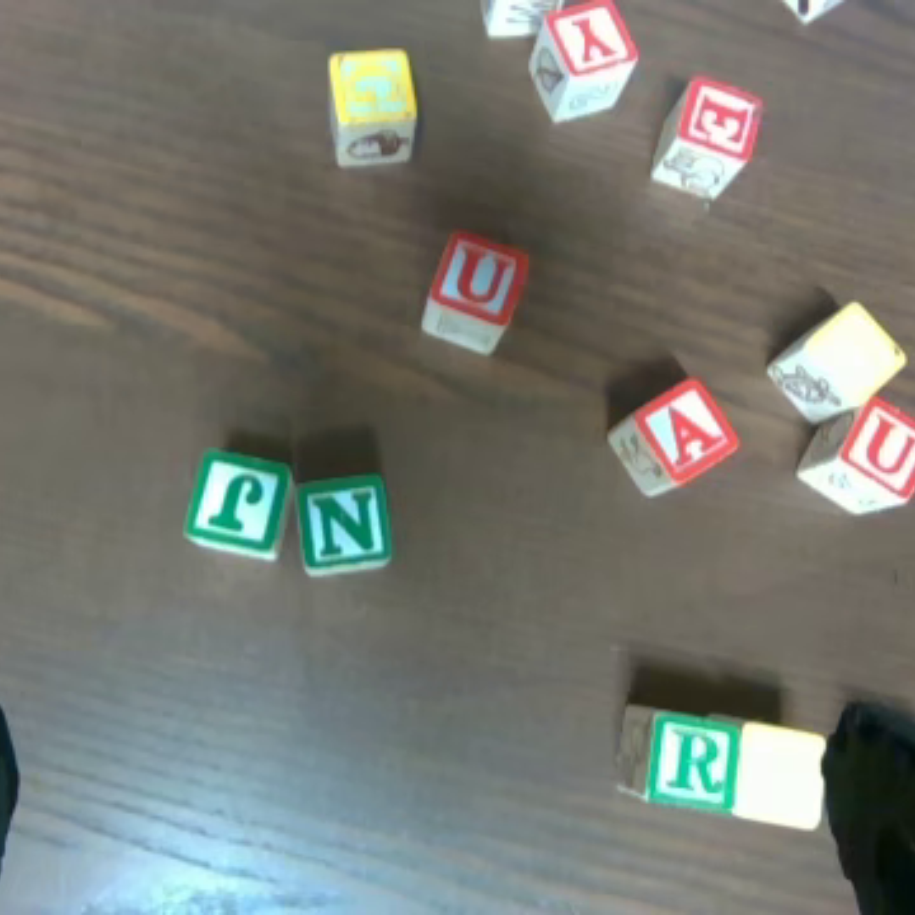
How far left or right should I steer the arm to line up with the green-edged cube near [346, 545], in meters? A rough figure will do. Return JSON. Positive means left. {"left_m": 0.02}
How far left or right should I steer the arm to line up with the green-faced cube near [240, 494], in meters? A rough figure will do. Return JSON. Use signs: + is left. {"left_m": 0.06}
How far left or right should I steer the arm to line up with the yellow-topped cube near [845, 359], in meters? A rough figure will do. Return JSON. Use signs: + is left. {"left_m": -0.16}
Estimate how much forward motion is left before the fingertips come level with the green-edged cube near [346, 545]. (in meters) A rough figure will do. Return JSON. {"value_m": 0.16}
Robot self-check: advance 0.094 meters in gripper direction; still short of the green-faced cube near [240, 494]? Return JSON. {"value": true}
